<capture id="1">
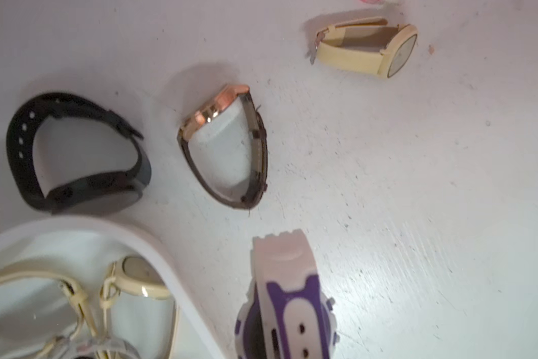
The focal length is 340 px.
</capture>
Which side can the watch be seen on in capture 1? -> right
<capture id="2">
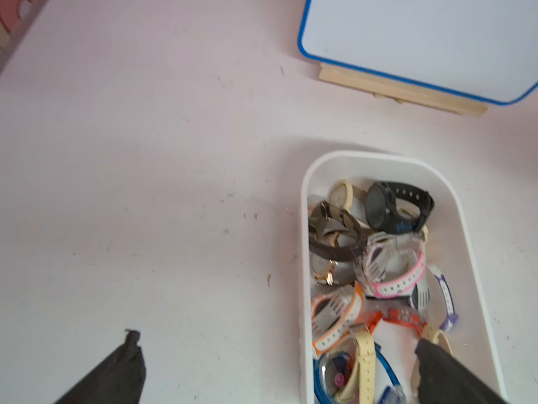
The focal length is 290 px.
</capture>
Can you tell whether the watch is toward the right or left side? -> right
